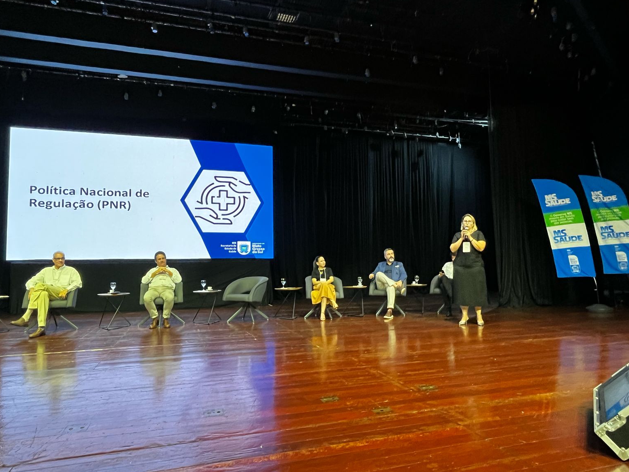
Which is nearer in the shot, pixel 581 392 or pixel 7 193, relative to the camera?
pixel 581 392

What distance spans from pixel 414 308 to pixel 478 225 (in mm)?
4777

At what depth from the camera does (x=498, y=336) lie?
3.97m

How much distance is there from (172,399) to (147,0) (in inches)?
202

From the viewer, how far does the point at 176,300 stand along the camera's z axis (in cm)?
546

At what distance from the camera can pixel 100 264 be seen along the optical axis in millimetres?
6858

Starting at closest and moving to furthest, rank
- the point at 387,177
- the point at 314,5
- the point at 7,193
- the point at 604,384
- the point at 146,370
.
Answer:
the point at 604,384, the point at 146,370, the point at 314,5, the point at 7,193, the point at 387,177

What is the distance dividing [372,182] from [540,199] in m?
3.75

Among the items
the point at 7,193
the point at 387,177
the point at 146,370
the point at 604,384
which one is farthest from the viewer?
the point at 387,177

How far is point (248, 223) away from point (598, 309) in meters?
5.89

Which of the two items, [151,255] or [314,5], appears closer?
[314,5]

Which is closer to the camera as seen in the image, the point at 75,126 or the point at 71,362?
the point at 71,362

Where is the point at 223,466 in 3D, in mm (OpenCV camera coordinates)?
(-318, 804, 1406)

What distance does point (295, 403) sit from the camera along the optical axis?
206cm

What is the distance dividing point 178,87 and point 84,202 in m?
2.57

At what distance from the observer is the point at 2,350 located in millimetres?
3714

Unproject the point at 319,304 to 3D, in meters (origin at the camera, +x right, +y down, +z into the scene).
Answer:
(0.09, 1.17, 6.89)

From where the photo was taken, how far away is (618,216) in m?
6.19

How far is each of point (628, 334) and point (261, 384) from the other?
3.76 meters

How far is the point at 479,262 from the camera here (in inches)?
184

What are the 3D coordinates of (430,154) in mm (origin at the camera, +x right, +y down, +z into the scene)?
(2903, -2054, 10037)

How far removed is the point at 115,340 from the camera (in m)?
4.21

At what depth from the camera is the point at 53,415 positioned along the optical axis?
1.95 meters
